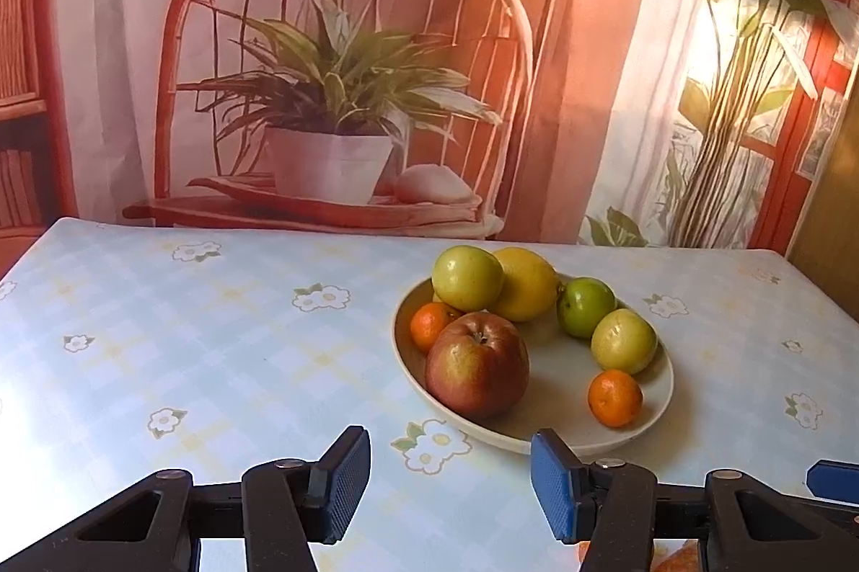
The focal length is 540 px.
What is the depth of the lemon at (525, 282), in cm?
39.0
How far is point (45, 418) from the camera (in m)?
0.266
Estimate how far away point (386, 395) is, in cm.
33.7
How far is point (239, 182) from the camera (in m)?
0.573
